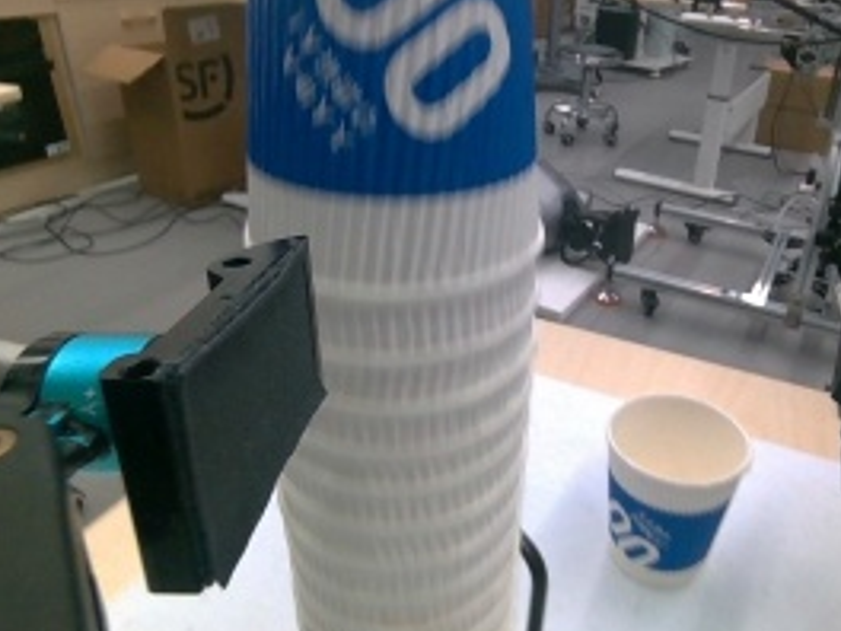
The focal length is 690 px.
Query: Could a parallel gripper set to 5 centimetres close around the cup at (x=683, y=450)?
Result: no
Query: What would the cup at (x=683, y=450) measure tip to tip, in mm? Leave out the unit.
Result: 107
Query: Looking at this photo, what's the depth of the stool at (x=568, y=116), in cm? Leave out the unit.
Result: 340.8
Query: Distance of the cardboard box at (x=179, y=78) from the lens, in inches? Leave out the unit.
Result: 87.2
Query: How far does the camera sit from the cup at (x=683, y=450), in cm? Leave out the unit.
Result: 40.3
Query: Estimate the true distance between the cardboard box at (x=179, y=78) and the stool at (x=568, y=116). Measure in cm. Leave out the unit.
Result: 179.9
